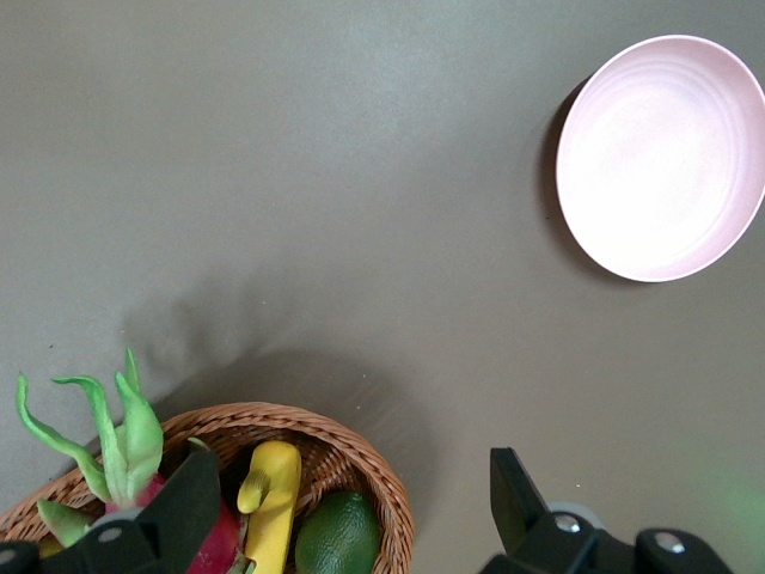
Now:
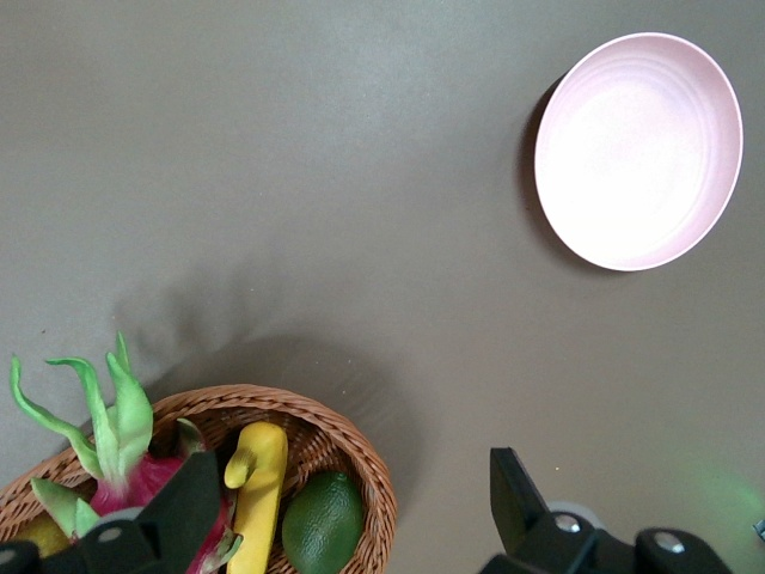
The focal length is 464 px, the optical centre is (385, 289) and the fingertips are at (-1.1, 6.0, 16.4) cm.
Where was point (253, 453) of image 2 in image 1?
[267, 475]
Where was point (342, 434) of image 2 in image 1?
[358, 453]
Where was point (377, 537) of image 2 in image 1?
[393, 559]
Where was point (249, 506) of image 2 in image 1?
[261, 527]
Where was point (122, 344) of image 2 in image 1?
[131, 362]
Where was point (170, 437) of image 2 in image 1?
[180, 455]
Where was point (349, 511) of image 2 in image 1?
[365, 533]
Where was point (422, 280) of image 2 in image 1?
[439, 291]
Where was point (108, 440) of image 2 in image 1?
[116, 461]
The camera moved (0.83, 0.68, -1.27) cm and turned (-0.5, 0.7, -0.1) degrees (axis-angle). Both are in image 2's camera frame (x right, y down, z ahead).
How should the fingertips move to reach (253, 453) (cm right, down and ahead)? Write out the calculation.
Same point in image 1: (267, 475)
Lens distortion: small
Corrected for the turn = (267, 475) rotated by (0.5, -0.7, 0.1) degrees = (261, 471)
Parallax in y = 471 - 453 = 18 px
Pixels from centre = 471 - 289 = 182 px
Depth = (focal length × move down - pixels from centre × move ahead) / parallax = (464 × 0.68 - 182 × (-1.27)) / 18 = (315.52 - (-231.14)) / 18 = 546.66 / 18 = 30.4 cm
Right of the camera = (x - centre x) × depth / focal length = (253 - 385) × 30.4 / 464 = -8.6 cm
Down from the camera = (y - centre y) × depth / focal length = (453 - 289) × 30.4 / 464 = 10.7 cm
From the fingertips = (right, down, depth) - fingertips = (-8.6, 10.7, 30.4) - (-1.1, 6.0, 16.4) = (-7.5, 4.7, 14.0) cm
Between the fingers? no
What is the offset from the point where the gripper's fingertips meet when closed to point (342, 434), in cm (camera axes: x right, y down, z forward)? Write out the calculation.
Same point in image 1: (358, 453)
Lens distortion: small
Corrected for the turn = (358, 453) rotated by (0.5, -0.7, 0.1) degrees = (352, 449)
Parallax in y = 449 - 434 = 15 px
Pixels from centre = 449 - 289 = 160 px
Depth = (focal length × move down - pixels from centre × move ahead) / parallax = (464 × 0.68 - 160 × (-1.27)) / 15 = (315.52 - (-203.2)) / 15 = 518.72 / 15 = 34.6 cm
Right of the camera = (x - centre x) × depth / focal length = (342 - 385) × 34.6 / 464 = -3.2 cm
Down from the camera = (y - centre y) × depth / focal length = (434 - 289) × 34.6 / 464 = 10.8 cm
From the fingertips = (right, down, depth) - fingertips = (-3.2, 10.8, 34.6) - (-1.1, 6.0, 16.4) = (-2.1, 4.8, 18.2) cm
Between the fingers? no
